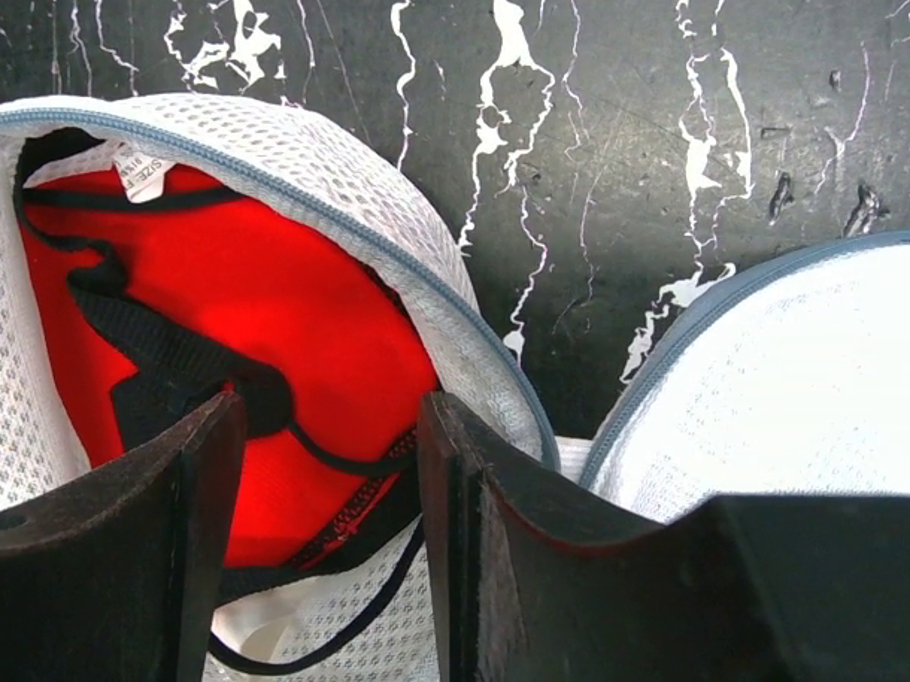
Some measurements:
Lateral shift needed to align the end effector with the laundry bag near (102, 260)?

0.065 m left

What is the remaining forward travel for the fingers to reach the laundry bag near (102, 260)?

0.051 m

